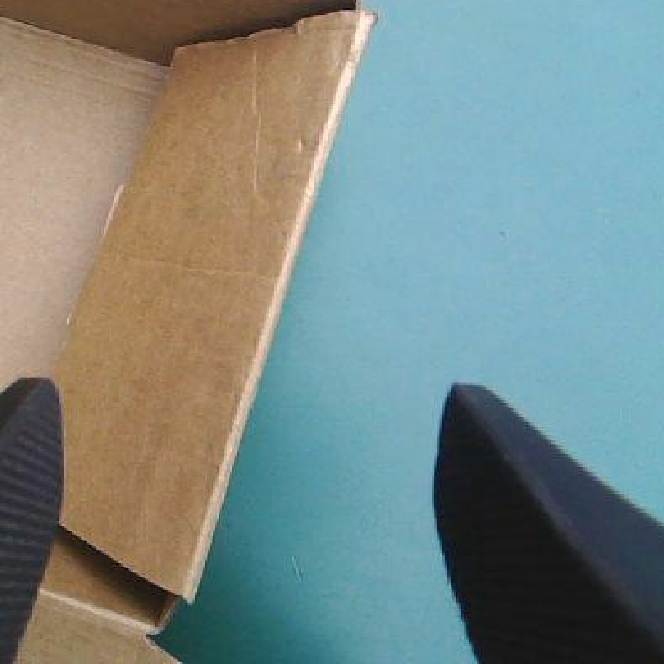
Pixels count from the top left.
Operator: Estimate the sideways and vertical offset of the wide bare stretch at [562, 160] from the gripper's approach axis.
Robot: right 5.3 inches / down 1.1 inches
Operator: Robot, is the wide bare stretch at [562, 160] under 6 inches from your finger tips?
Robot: nope
